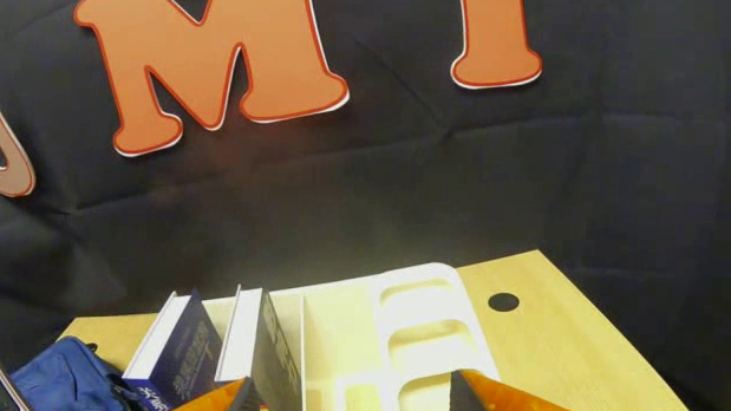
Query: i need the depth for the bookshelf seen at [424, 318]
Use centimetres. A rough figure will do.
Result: Roughly 38 cm.
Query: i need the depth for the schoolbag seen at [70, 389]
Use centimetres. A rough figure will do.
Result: Roughly 36 cm.
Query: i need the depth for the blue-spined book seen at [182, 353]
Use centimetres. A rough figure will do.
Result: Roughly 31 cm.
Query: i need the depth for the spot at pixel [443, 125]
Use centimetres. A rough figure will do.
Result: Roughly 56 cm.
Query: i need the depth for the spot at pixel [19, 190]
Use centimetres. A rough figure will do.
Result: Roughly 49 cm.
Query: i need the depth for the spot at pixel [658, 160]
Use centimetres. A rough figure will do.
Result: Roughly 63 cm.
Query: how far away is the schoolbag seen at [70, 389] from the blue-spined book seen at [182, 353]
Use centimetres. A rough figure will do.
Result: approx 29 cm
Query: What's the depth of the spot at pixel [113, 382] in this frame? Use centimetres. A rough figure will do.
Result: Its depth is about 40 cm.
